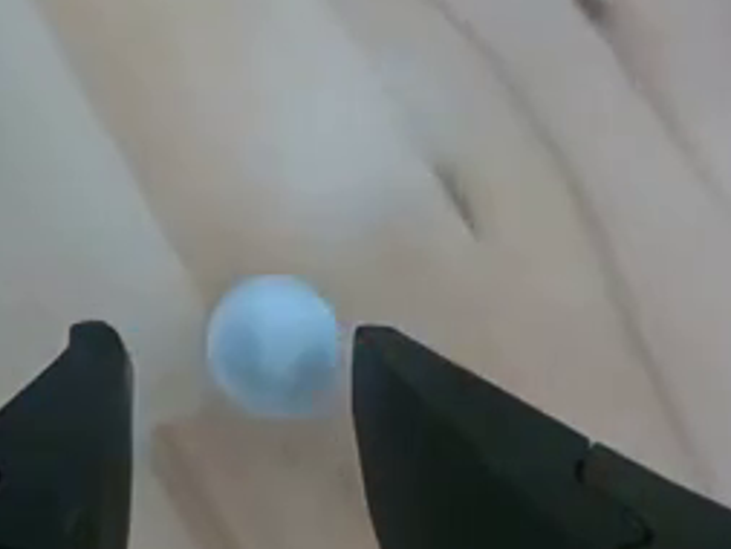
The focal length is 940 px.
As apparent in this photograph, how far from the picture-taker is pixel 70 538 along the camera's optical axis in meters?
0.07

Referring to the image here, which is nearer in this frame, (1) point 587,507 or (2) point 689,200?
(1) point 587,507

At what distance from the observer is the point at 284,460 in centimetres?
15.6

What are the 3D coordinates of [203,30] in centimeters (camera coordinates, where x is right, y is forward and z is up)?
(-2.8, 15.7, 4.2)

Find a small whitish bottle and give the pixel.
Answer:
(270, 345)

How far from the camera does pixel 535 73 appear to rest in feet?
0.54

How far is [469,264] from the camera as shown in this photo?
0.529 feet

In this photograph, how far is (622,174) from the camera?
16.5cm

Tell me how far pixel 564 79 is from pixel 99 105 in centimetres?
7.8

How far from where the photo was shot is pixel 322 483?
0.16m

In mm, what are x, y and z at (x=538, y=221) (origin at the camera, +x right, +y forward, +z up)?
(27, 163, 9)

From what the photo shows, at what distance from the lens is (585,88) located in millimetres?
165

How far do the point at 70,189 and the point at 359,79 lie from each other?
5.3cm

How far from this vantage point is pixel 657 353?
0.16m

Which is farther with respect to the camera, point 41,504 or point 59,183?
point 59,183

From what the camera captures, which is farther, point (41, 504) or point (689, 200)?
point (689, 200)

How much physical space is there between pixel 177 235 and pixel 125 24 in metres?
0.04

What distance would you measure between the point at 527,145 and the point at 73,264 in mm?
78
